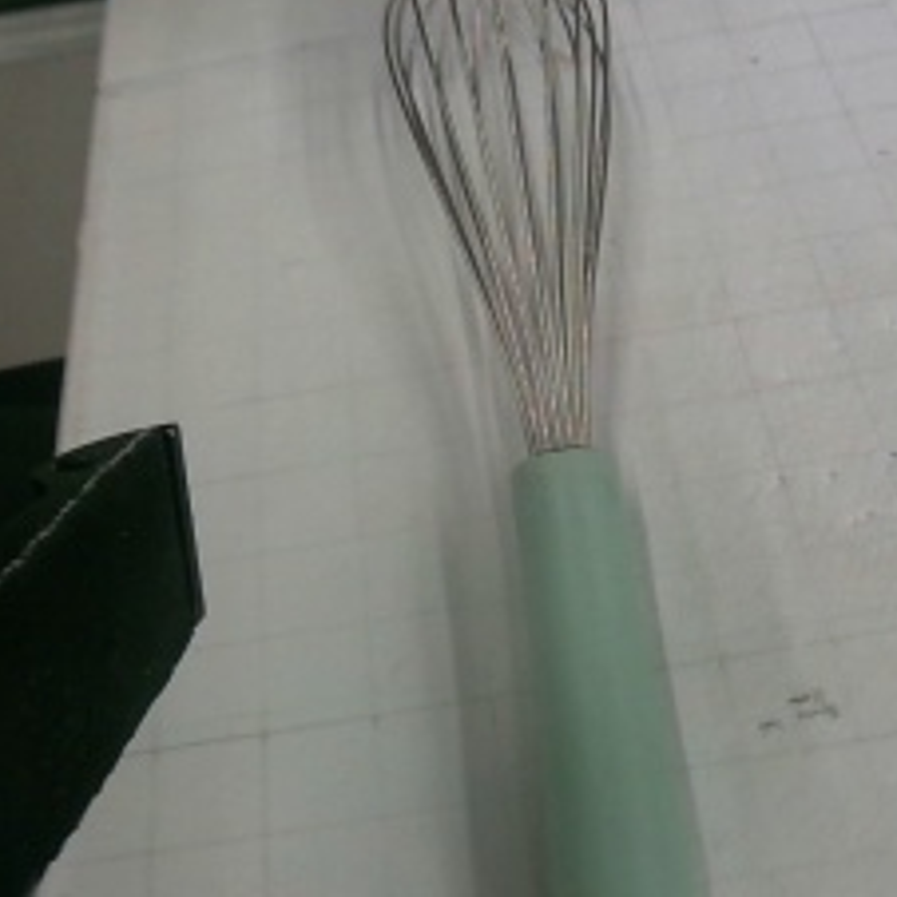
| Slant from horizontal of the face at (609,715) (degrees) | 8° |
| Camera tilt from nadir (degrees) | 26° |
